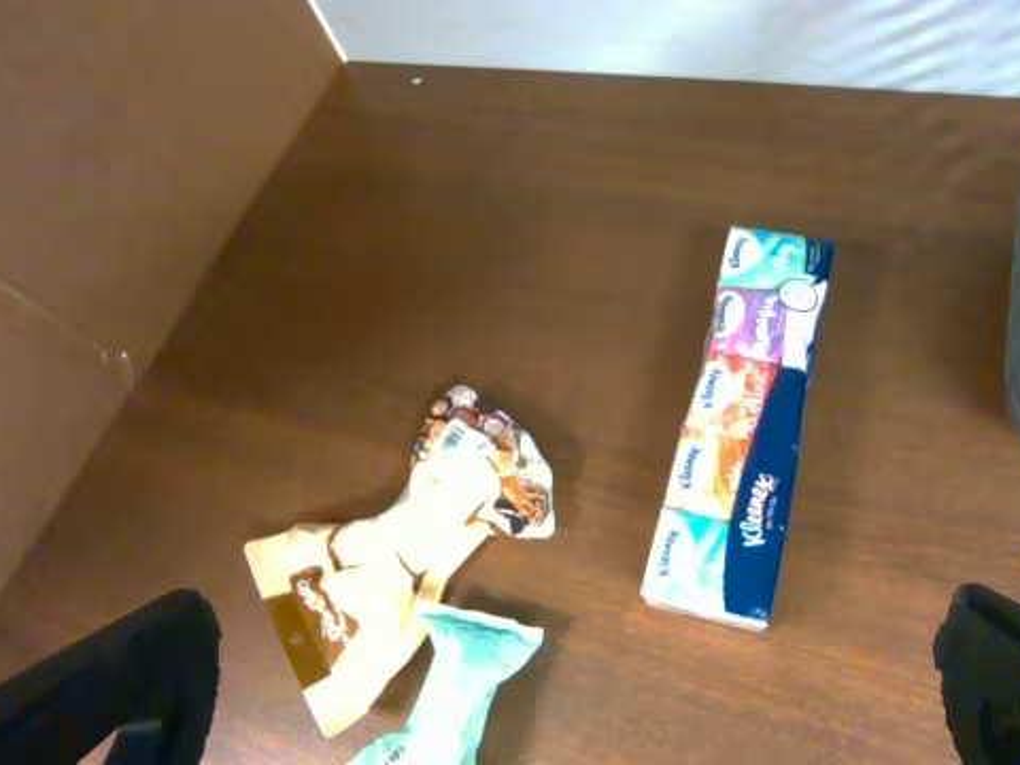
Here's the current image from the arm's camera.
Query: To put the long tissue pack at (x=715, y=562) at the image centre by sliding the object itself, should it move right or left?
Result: left
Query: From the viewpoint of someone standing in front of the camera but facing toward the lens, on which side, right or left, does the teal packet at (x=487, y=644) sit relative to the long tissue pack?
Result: right
